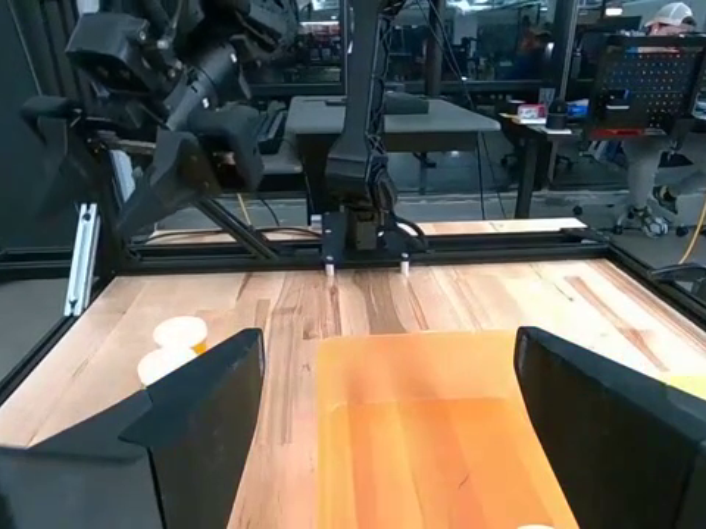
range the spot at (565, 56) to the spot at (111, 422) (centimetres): 396
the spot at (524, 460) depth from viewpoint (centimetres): 37
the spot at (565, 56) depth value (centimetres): 338
